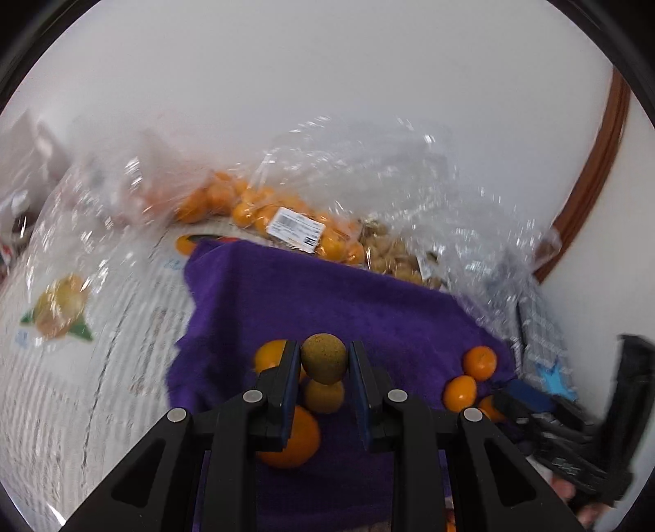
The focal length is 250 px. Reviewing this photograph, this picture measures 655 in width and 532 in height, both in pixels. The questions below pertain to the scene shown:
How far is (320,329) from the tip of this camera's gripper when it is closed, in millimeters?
87

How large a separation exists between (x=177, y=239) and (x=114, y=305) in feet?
0.337

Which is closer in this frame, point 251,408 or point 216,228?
point 251,408

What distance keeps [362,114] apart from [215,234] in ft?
0.844

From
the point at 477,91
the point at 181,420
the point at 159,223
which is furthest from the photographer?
the point at 477,91

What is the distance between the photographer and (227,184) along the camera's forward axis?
0.919 ft

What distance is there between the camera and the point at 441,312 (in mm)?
282

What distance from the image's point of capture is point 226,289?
6.84 inches

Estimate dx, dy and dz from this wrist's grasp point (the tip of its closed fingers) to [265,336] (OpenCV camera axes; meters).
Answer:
(-0.045, 0.007, 0.059)

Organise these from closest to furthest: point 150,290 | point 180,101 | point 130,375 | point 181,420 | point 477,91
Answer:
point 181,420 → point 130,375 → point 150,290 → point 180,101 → point 477,91

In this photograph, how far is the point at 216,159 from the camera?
0.310m

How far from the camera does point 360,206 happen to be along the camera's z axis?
31.9 cm

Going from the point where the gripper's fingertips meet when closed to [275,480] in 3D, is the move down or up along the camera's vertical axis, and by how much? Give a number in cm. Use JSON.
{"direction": "down", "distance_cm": 8.2}

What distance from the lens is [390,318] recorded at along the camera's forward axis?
0.856 ft

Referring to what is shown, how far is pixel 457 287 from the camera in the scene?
0.954 feet

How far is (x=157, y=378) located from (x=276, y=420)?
0.116 m

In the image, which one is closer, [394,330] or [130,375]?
[130,375]

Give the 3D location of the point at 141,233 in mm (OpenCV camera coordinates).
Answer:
(-163, -44, 178)

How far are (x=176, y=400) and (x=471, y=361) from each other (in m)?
0.274

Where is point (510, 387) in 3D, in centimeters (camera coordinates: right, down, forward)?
(18.5, 10.4, 18.5)

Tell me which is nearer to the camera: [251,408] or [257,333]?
[251,408]

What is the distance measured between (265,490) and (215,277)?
14.7cm

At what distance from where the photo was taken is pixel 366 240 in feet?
1.048

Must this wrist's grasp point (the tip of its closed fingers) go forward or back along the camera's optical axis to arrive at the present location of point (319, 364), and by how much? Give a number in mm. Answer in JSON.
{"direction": "back", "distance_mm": 20}

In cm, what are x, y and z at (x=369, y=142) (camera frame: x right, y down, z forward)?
(5.6, -17.6, 27.8)

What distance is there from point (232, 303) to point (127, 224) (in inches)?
4.71

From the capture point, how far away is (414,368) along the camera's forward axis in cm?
22.3
